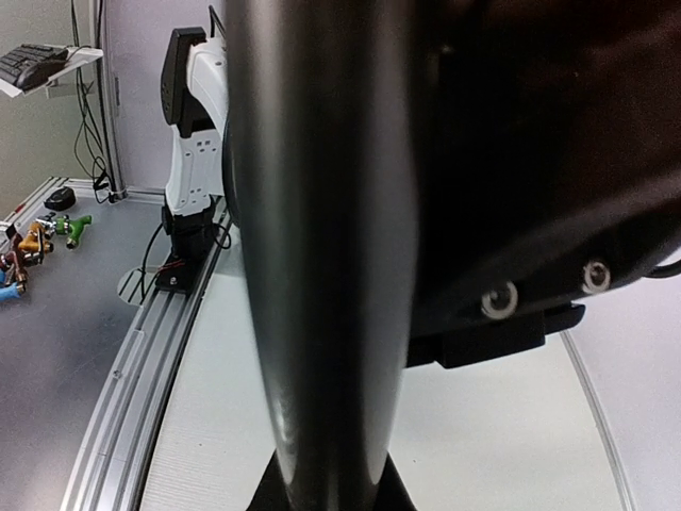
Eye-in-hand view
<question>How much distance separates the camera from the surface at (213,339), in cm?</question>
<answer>54.4 centimeters</answer>
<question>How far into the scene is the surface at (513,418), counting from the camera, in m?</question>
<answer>0.495 meters</answer>
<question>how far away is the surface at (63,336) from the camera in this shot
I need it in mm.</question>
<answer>470 millimeters</answer>
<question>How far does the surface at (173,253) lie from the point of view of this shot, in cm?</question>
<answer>63.6 centimeters</answer>
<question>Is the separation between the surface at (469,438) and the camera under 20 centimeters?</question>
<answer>no</answer>
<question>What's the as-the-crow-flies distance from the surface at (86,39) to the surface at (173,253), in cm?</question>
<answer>49.7 centimeters</answer>
